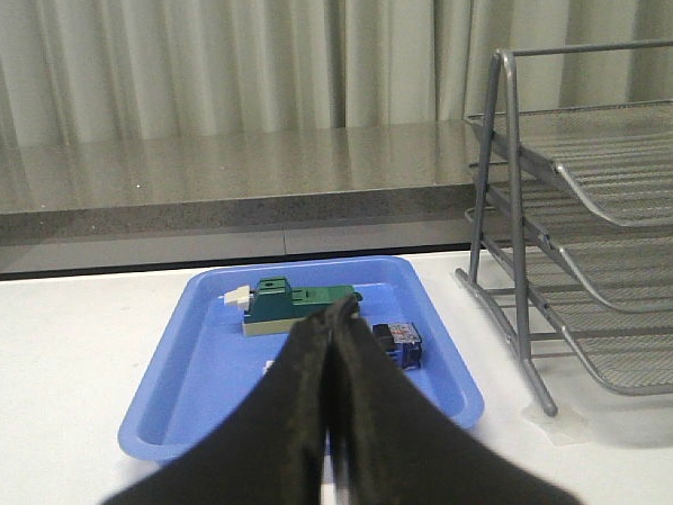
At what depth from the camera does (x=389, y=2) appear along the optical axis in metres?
1.145

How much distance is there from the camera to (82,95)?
3.873 feet

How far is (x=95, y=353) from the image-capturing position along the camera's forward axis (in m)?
0.560

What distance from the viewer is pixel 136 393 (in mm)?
438

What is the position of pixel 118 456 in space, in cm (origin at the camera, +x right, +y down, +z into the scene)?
(-16.2, 15.1, 42.0)

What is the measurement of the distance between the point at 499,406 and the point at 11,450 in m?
0.380

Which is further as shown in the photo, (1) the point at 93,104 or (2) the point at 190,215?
(1) the point at 93,104

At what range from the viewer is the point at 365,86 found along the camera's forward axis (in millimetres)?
1231

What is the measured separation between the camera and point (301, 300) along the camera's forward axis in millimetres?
564

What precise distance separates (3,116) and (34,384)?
2.948 ft

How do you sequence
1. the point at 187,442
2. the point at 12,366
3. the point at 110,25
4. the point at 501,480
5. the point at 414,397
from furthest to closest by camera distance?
the point at 110,25 > the point at 12,366 > the point at 187,442 > the point at 414,397 > the point at 501,480

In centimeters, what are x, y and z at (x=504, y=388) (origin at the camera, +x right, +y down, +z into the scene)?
(13.9, 11.2, 46.7)

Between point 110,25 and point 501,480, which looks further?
point 110,25

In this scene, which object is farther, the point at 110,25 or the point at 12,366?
the point at 110,25

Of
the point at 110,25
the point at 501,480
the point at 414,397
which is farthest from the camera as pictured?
the point at 110,25

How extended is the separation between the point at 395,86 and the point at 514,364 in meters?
0.853

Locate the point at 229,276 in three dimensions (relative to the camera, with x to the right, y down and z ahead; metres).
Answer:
(-0.127, 0.028, 0.653)

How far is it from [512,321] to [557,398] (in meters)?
0.113

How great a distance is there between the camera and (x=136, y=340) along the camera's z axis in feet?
1.902

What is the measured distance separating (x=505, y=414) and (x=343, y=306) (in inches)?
14.05

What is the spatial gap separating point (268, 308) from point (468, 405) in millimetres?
230

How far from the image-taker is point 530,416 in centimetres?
43.3

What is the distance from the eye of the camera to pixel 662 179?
1.514 feet
